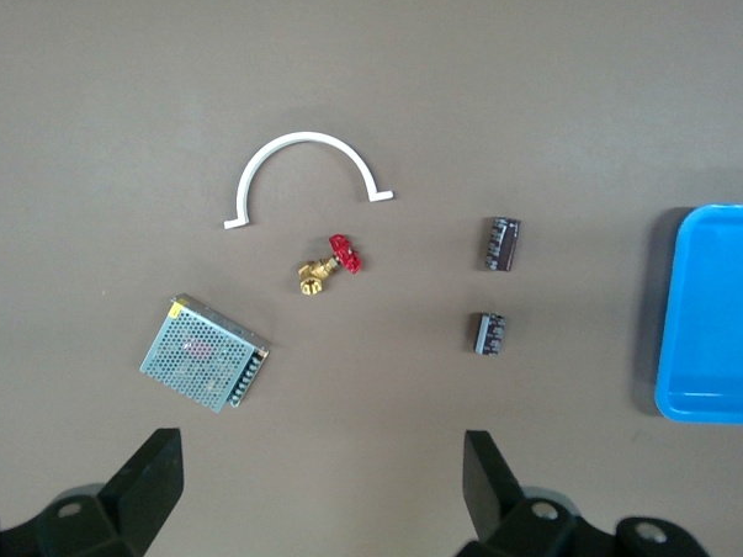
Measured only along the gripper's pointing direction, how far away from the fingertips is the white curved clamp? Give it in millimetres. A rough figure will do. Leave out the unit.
400

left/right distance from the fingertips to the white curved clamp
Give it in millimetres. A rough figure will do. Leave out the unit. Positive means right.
-46

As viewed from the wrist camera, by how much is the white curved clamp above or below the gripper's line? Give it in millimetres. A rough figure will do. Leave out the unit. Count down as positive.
-188

